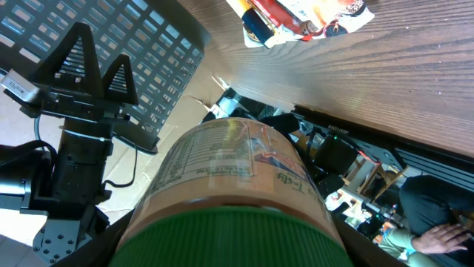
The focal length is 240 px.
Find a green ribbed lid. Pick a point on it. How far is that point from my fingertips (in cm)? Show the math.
Where the fingertips would meet: at (234, 220), depth ≈ 9.5 cm
Green ribbed lid: at (219, 236), depth ≈ 5.2 cm
Forward = object depth - fingertip depth = 5.2 - 9.5 = -4.3 cm
Right of the fingertips ≈ -0.3 cm
Down from the fingertips ≈ -1.2 cm
Total distance = √(forward² + right² + down²) = √((-4.3)² + (-0.3)² + (-1.2)²) = 4.5 cm
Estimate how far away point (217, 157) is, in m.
0.075
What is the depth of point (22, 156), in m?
0.275
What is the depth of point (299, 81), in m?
0.414
